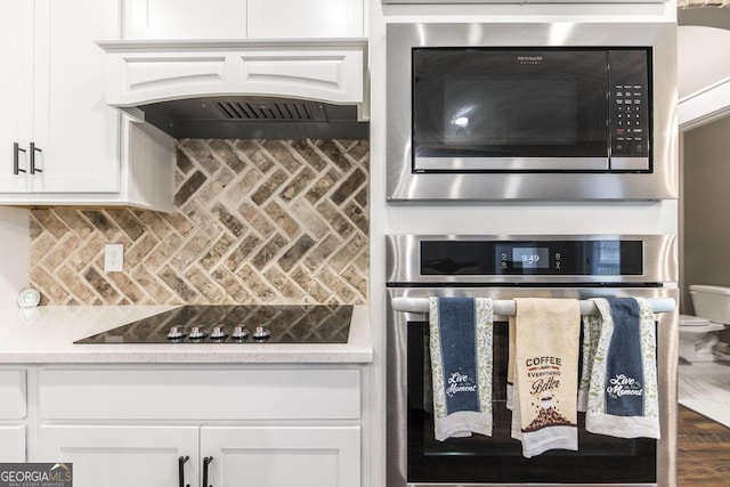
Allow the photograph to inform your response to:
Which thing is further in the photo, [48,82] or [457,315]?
[48,82]

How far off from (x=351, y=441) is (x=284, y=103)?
1065 millimetres

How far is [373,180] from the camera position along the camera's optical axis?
3.99 ft

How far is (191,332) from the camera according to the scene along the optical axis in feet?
4.19

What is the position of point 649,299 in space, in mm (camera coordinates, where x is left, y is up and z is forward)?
(-716, -141, 1148)

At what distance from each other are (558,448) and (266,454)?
28.9 inches

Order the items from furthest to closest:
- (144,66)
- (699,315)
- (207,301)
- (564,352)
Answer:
(699,315)
(207,301)
(144,66)
(564,352)

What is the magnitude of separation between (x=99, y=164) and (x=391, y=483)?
1318mm

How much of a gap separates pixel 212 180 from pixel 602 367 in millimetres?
1531

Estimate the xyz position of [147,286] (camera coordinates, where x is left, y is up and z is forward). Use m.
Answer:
(0.89, -0.18, 1.88)

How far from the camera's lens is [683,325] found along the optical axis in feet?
12.7

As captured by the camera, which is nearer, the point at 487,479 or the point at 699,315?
the point at 487,479

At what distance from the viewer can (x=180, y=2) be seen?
143cm

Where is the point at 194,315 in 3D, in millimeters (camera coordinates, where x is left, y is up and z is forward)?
(623, -263, 1668)

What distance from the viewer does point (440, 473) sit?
46.1 inches

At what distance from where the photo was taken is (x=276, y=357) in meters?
1.16

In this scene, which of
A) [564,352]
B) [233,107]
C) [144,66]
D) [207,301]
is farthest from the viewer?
[207,301]

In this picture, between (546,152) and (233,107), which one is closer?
(546,152)

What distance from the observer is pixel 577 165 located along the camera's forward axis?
1176mm

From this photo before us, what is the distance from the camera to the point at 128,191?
4.94 ft

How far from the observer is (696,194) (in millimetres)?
4492

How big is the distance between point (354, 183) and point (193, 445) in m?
1.11

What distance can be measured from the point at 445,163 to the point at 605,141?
413 mm
